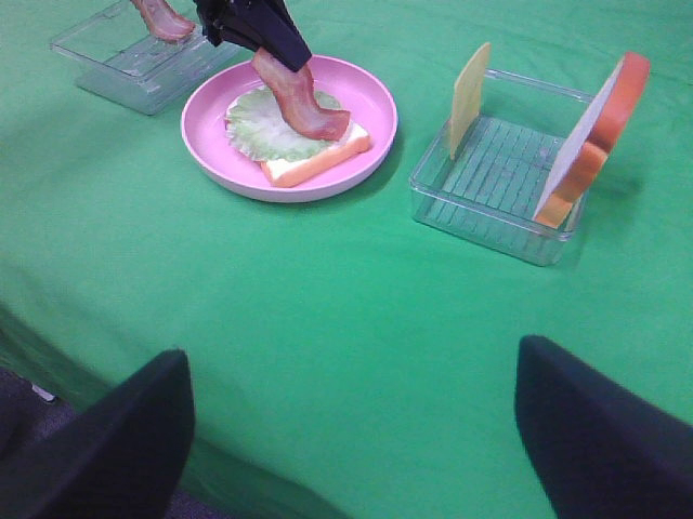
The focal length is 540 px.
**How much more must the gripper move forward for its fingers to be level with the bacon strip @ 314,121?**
0.405 metres

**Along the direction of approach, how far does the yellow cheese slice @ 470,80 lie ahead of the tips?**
0.422 metres

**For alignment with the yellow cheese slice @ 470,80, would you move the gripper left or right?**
Right

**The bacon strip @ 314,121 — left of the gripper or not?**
Yep

